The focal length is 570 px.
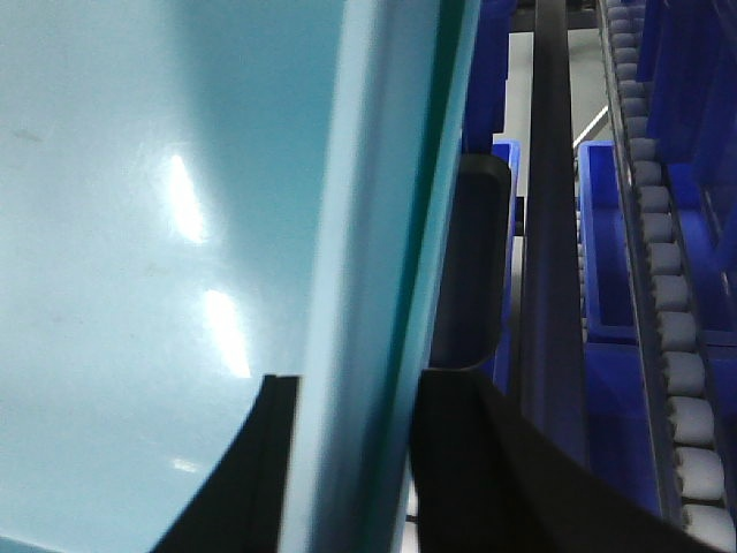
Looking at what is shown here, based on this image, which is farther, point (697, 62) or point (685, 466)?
point (697, 62)

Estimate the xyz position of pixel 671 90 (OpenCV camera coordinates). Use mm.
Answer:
(247, -137, 471)

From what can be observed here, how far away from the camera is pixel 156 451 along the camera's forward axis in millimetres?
182

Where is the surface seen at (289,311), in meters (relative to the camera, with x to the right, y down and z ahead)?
(-0.024, 0.016, 0.170)

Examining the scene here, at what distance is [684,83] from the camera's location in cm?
45.7

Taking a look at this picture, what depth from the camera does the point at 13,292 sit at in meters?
0.199

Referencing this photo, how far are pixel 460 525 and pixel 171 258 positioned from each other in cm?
13.6

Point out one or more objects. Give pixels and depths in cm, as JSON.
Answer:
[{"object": "dark rounded panel", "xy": [478, 265], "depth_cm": 43.3}, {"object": "dark rail", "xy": [553, 230], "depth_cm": 41.3}, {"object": "roller track", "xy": [674, 347], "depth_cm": 41.9}]

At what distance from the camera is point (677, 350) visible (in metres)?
0.418

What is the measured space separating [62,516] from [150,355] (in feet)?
0.223

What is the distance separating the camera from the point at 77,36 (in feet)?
0.574

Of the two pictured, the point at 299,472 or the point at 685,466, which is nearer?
the point at 299,472

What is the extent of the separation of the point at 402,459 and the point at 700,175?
48.9cm

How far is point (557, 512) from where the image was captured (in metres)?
0.066

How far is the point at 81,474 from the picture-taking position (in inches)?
7.54

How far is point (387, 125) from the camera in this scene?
8.8 cm

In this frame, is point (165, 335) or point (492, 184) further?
point (492, 184)

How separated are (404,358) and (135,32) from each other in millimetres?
135
